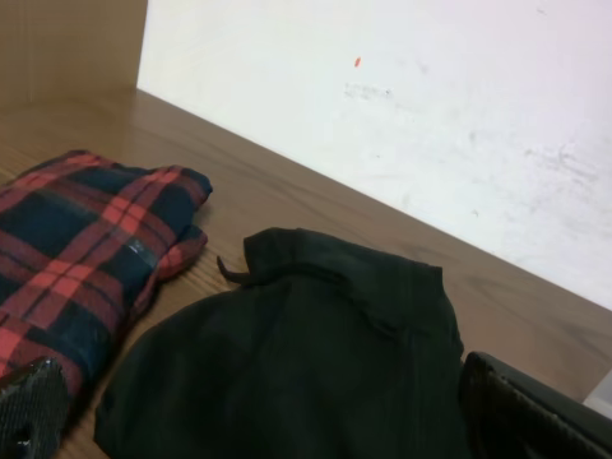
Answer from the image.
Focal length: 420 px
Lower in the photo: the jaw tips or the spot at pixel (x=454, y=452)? The spot at pixel (x=454, y=452) is lower in the photo.
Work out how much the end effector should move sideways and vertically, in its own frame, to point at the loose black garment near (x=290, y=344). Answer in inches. Go 0.9 in to the right and 4.2 in down.
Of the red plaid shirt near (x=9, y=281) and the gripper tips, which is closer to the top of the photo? The red plaid shirt near (x=9, y=281) is nearer the top of the photo than the gripper tips.
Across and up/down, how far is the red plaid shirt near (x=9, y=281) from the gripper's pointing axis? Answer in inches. In the end effector's frame, pointing the fingers straight at the red plaid shirt near (x=9, y=281) calls for a shift of 5.5 in to the left and 2.3 in down.
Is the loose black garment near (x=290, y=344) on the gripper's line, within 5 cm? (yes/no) No.
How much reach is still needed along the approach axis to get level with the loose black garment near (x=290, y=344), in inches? I'd say 5.2 in.
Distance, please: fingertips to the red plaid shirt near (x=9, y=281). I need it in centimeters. I'd put it at 20.0 cm.
